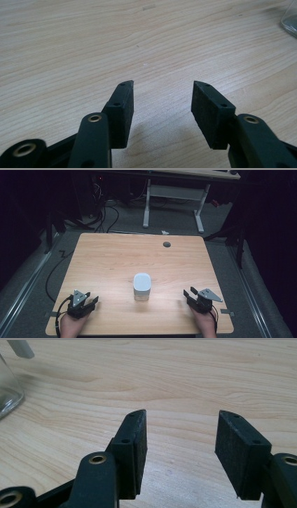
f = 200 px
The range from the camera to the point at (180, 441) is 6.4 inches.
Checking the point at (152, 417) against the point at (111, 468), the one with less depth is the point at (111, 468).
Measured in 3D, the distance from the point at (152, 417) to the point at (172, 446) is 1.5 inches.
